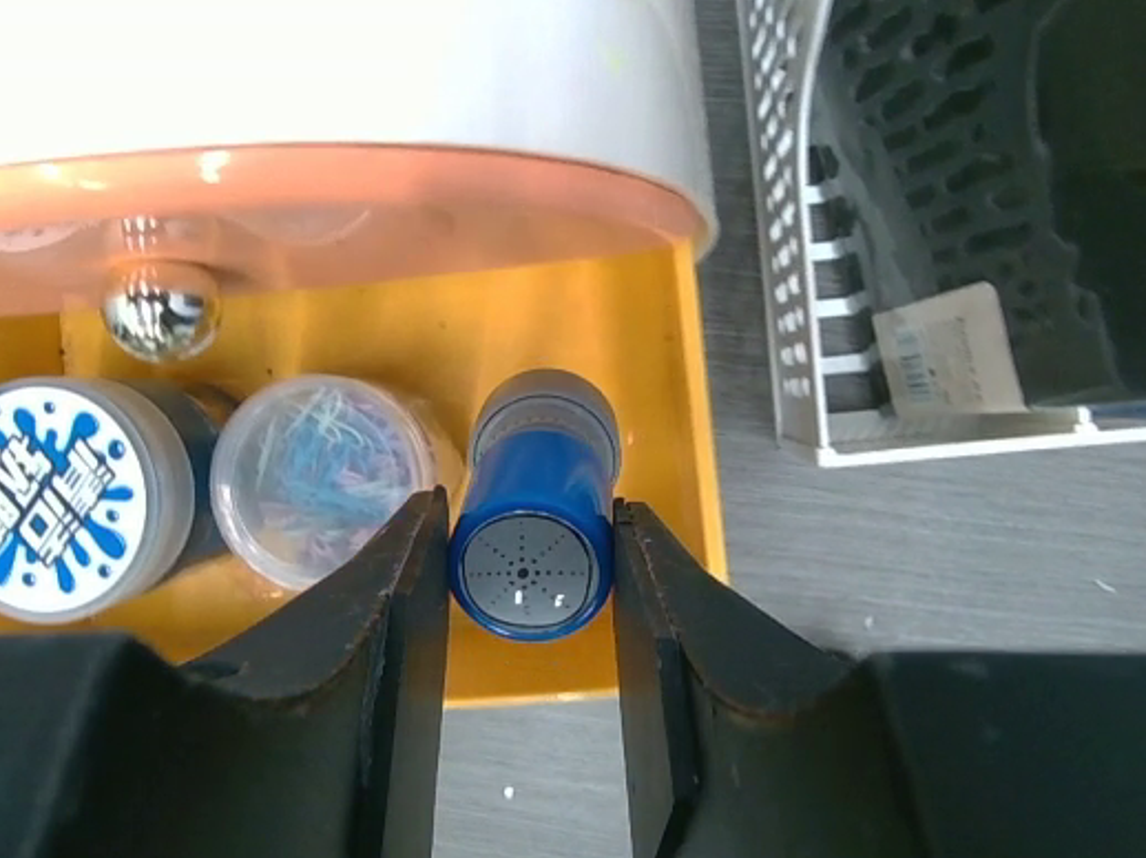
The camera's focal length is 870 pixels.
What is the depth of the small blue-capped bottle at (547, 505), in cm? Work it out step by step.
Actual size ≈ 2.4 cm
Opposite edges: (466, 500), (609, 509)
Size in the image = √((609 − 466)² + (509 − 500)²) = 143 px
Depth = focal length × actual size ÷ size in the image = 870 × 2.4 ÷ 143 = 14.6 cm
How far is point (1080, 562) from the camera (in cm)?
35.3
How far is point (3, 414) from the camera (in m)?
0.218
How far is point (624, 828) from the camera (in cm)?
37.5
